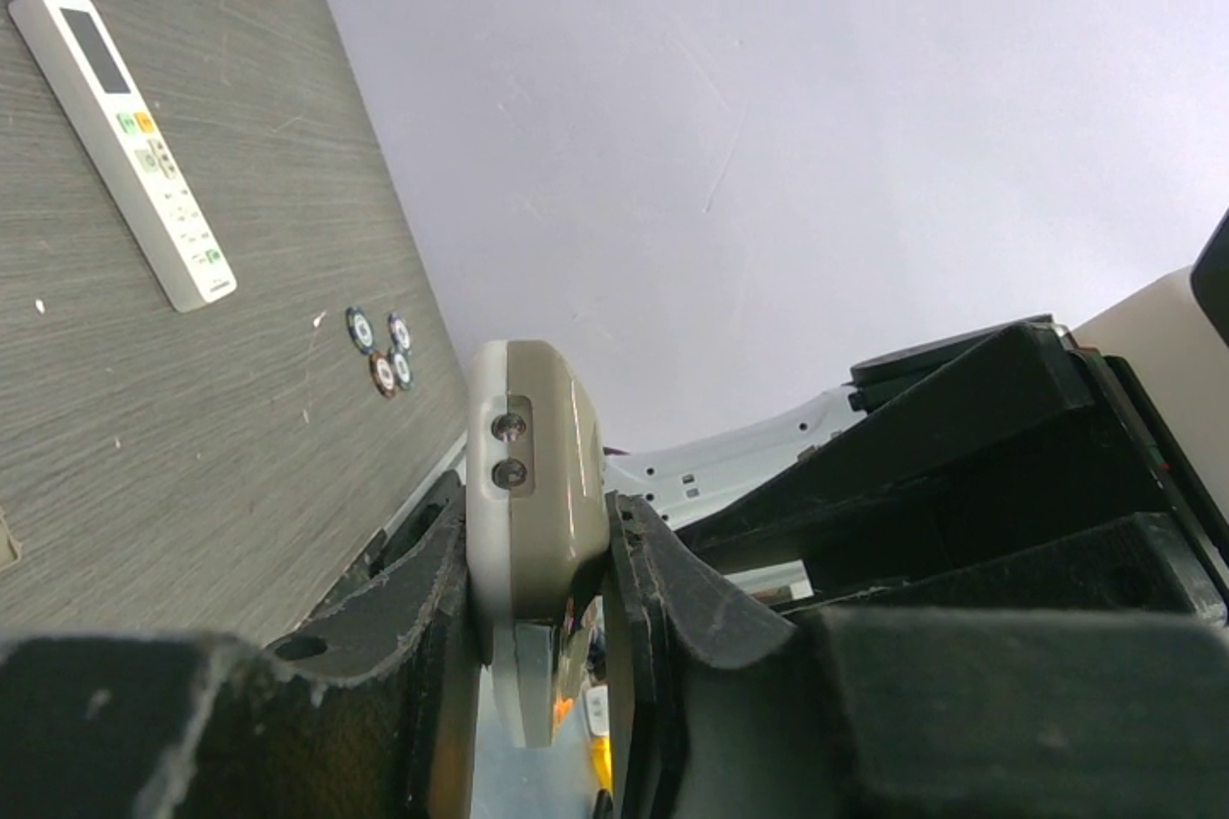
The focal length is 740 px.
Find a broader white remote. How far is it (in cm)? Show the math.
Position in the image: (77, 34)
Endpoints: (93, 162), (156, 128)
Size in the image = sqrt((156 - 93)^2 + (162 - 128)^2) = 72 px
Real size ≈ 3.5 cm
Distance = focal length * real size / size in the image = 740 * 3.5 / 72 = 36.0 cm
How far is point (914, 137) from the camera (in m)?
0.754
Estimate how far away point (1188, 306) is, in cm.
15.4
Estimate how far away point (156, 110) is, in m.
0.407
